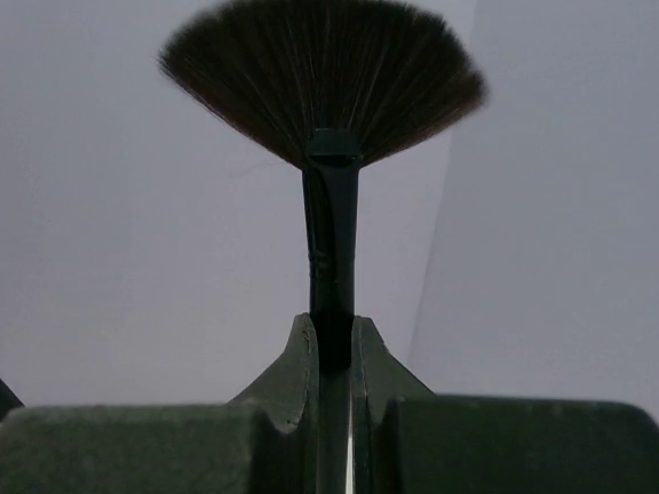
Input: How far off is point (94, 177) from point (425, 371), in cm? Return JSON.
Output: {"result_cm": 48.0}
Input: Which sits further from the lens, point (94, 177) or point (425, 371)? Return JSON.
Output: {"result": "point (425, 371)"}
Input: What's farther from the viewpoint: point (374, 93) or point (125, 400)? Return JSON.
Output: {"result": "point (125, 400)"}
